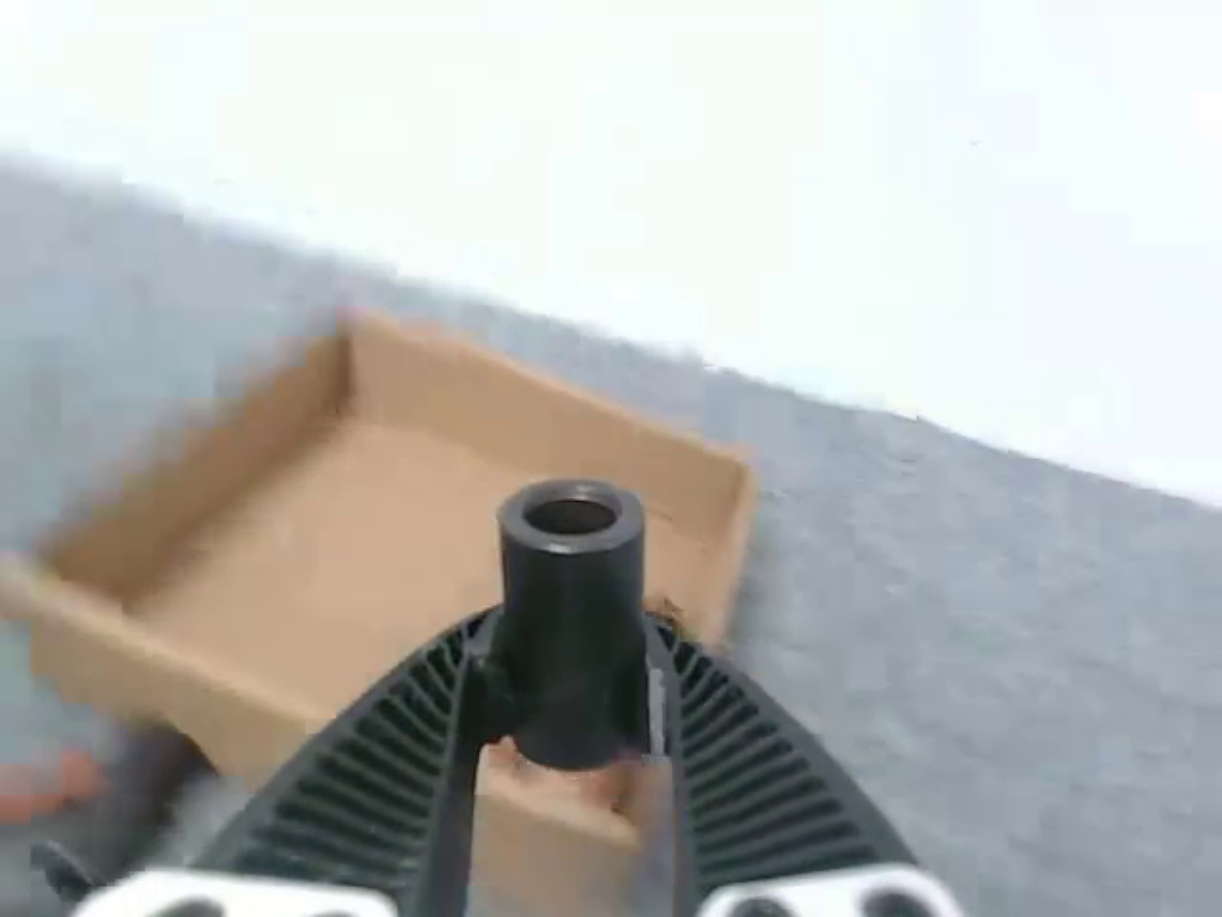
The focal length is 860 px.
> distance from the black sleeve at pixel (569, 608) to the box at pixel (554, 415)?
My estimate is 8.0 inches.
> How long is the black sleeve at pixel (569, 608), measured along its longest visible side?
Around 1.5 inches long.
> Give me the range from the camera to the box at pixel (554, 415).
It's 12.0 inches away.
